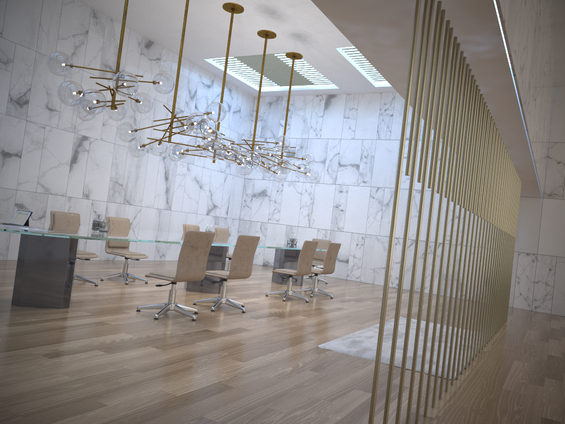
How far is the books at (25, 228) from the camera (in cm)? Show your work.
Edges: (3, 226), (43, 229)
Actual size ≈ 39.1 cm
Apparent size = √((43 - 3)² + (229 - 226)²) = 40 px
Focal length ≈ 490 px
Depth = focal length · actual size / apparent size = 490 · 39.1 / 40 = 479.0 cm
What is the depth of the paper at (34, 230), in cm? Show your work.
Edges: (18, 227), (52, 232)
Actual size ≈ 32.9 cm
Apparent size = √((52 - 18)² + (232 - 227)²) = 34 px
Depth = focal length · actual size / apparent size = 490 · 32.9 / 34 = 474.1 cm
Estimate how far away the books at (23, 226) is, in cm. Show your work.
Edges: (6, 226), (36, 227)
Actual size ≈ 29.3 cm
Apparent size = √((36 - 6)² + (227 - 226)²) = 30 px
Depth = focal length · actual size / apparent size = 490 · 29.3 / 30 = 478.6 cm
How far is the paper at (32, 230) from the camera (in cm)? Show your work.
Edges: (18, 227), (53, 232)
Actual size ≈ 34.0 cm
Apparent size = √((53 - 18)² + (232 - 227)²) = 35 px
Depth = focal length · actual size / apparent size = 490 · 34.0 / 35 = 476.0 cm
